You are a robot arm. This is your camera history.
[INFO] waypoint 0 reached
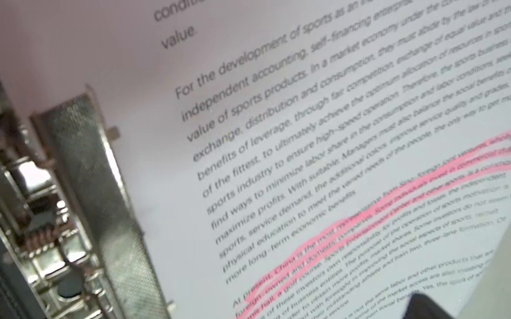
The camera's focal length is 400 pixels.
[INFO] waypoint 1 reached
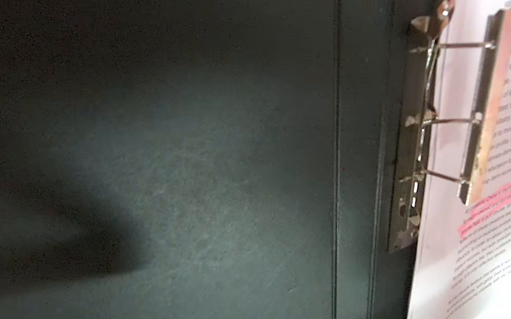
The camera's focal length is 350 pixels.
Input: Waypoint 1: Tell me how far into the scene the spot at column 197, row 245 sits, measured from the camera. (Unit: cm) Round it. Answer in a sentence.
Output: The distance between the lens and the spot at column 197, row 245 is 12 cm.
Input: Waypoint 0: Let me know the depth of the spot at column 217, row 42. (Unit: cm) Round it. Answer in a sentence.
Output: The distance from the camera to the spot at column 217, row 42 is 10 cm.
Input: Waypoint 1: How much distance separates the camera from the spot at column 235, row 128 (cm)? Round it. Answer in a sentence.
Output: The spot at column 235, row 128 lies at roughly 11 cm from the camera.
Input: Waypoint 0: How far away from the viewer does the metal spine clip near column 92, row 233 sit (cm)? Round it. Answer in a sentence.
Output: The distance between the lens and the metal spine clip near column 92, row 233 is 8 cm.
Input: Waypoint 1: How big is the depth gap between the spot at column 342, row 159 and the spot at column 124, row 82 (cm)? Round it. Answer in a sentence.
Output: The depth offset of the spot at column 342, row 159 relative to the spot at column 124, row 82 is 3 cm.
